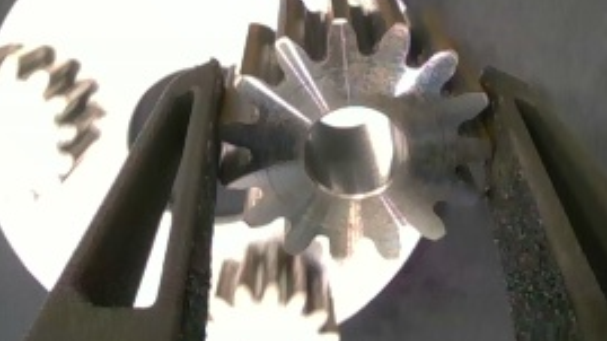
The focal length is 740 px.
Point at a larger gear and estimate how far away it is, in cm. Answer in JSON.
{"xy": [355, 145], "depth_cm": 11.2}
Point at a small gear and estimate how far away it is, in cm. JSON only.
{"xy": [7, 116], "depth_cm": 18.4}
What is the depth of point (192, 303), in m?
0.081
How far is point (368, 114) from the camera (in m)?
0.113
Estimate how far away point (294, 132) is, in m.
0.109
